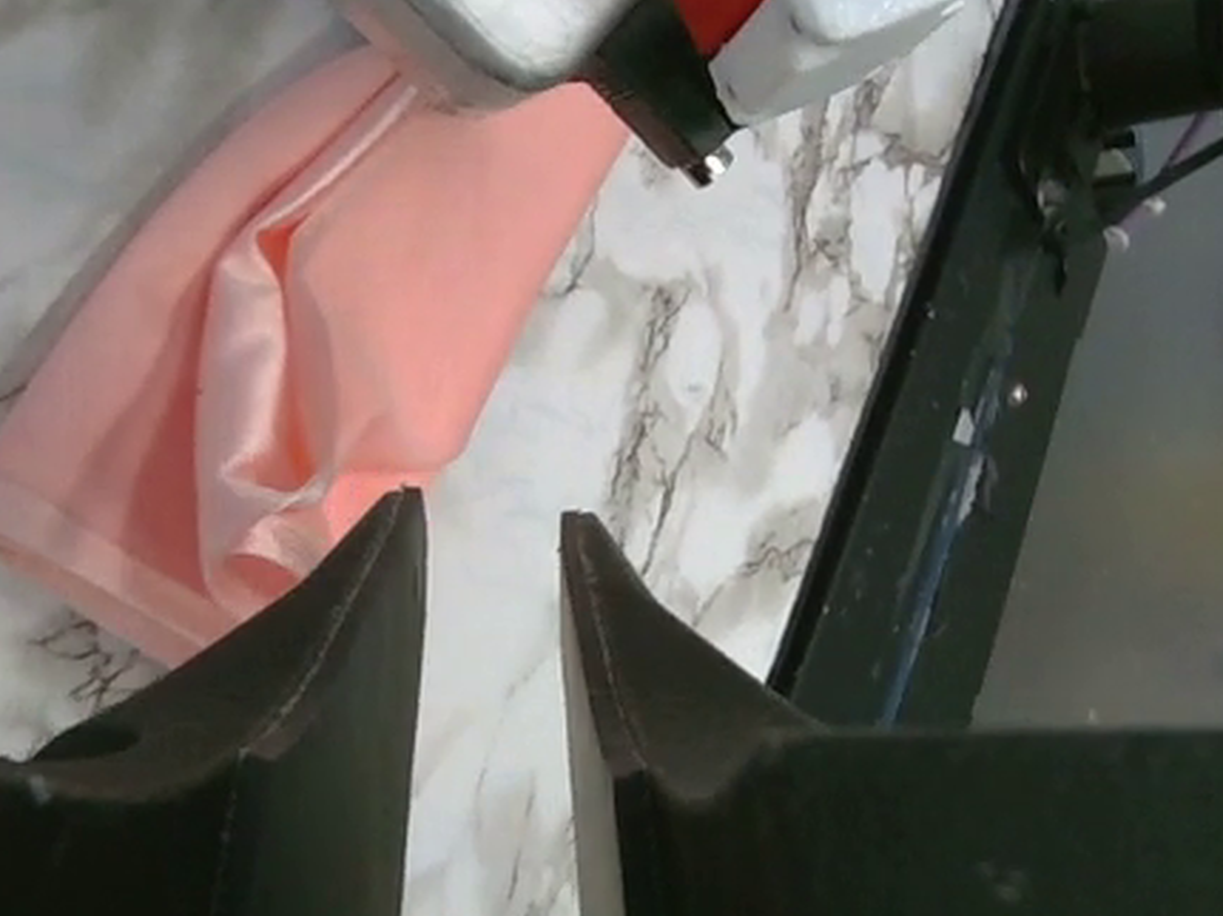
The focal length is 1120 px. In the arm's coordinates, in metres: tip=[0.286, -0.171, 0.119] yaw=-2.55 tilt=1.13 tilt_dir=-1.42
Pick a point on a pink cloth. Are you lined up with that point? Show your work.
Pink cloth: pixel (288, 354)
Going straight down, the gripper lands at: (290, 528)
Error right in the image: about 0.015 m
Error up in the image: about 0.033 m
Image right, in the arm's axes = (cos(yaw), sin(yaw)) = (cos(-2.55), sin(-2.55)) = (-0.830, -0.558)
Image up, in the arm's axes = (-sin(yaw), cos(yaw)) = (0.558, -0.830)
Move = error right * image right + error up * image up = 0.015 * (-0.830, -0.558) + 0.033 * (0.558, -0.830) = (0.006, -0.036) m
Goal = tip + move = (0.286, -0.171) + (0.006, -0.036) = (0.292, -0.207) m
Length of the move = sqrt(0.006^2 + (-0.036)^2) = 0.036 m
Lined up (within 0.02 m)? 0.036 >= 0.02, so no
